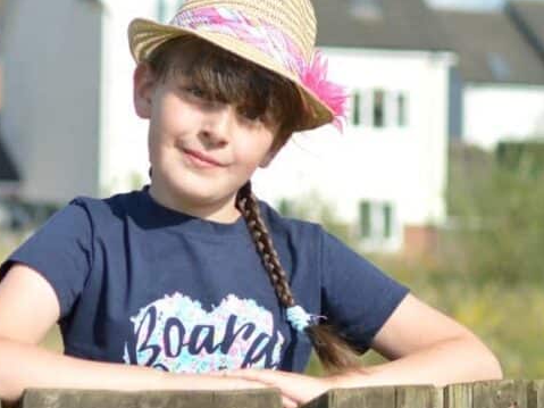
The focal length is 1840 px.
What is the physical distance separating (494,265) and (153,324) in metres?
20.8

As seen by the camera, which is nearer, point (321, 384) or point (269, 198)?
point (321, 384)

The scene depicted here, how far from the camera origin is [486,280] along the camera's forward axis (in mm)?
23828

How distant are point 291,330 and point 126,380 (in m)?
0.55

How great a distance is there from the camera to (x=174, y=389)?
2.76 m

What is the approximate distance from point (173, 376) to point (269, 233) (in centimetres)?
61

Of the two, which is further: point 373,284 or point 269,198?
point 269,198

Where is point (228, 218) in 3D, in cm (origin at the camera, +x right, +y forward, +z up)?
(-8, 341, -3)

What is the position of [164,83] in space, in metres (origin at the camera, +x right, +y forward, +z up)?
(-0.19, 3.32, 0.22)

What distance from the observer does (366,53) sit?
46.4 m

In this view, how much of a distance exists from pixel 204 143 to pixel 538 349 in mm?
12777

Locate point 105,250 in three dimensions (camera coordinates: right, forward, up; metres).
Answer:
(-0.29, 3.22, -0.08)

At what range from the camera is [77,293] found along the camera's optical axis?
319 cm

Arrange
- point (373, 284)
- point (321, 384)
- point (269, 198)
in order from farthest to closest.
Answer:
point (269, 198)
point (373, 284)
point (321, 384)

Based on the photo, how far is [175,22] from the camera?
326cm

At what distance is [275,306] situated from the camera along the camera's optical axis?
11.0 ft

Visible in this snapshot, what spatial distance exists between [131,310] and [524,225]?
2086 cm

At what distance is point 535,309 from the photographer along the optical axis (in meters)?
18.5

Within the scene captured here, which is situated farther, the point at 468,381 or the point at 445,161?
the point at 445,161

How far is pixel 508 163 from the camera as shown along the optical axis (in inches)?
986

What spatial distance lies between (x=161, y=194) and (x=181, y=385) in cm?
57

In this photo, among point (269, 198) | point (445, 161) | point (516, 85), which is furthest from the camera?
point (516, 85)

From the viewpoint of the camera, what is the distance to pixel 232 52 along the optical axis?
3.26 meters
